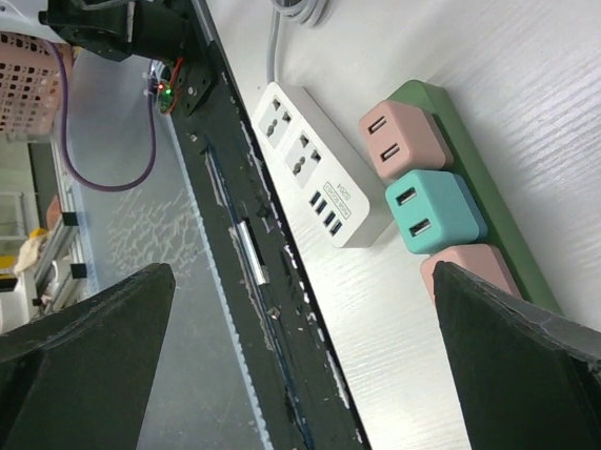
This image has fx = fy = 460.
[request] How wide does the hand have to open to take the socket at (339, 185)? (Unit: inches) Just the number.
[reply] 2.1
[request] How far away from the viewer does the teal plug at (436, 211) sit? (Unit: inches) Just the number.
[reply] 8.7
[request] What distance separates the pink perforated basket at (14, 90) from the socket at (339, 185)? (Unit: inches) Just the number.
[reply] 31.7
